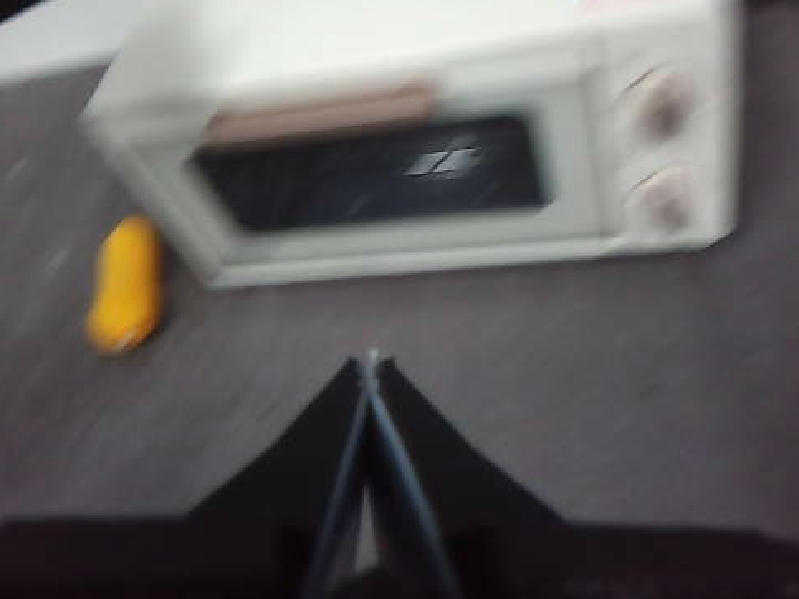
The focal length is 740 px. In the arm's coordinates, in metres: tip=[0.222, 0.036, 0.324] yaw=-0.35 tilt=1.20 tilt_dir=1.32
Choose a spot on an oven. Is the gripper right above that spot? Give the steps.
Oven: at (429, 118)
Spot straight below the gripper: below the picture
Offset right in the picture ~ 0.001 m
Offset up in the picture ~ 0.246 m
Picture right, in the arm's axes = (cos(yaw), sin(yaw)) = (cos(-0.35), sin(-0.35)) = (0.939, -0.343)
Picture up, in the arm's axes = (-sin(yaw), cos(yaw)) = (0.343, 0.939)
Move = offset right * picture right + offset up * picture up = 0.001 * (0.939, -0.343) + 0.246 * (0.343, 0.939) = (0.085, 0.231) m
Target = tip + move = (0.222, 0.036) + (0.085, 0.231) = (0.307, 0.267) m
Length of the move = sqrt(0.085**2 + 0.231**2) = 0.246 m
Lined up (within 0.02 m)? 0.246 >= 0.02, so no
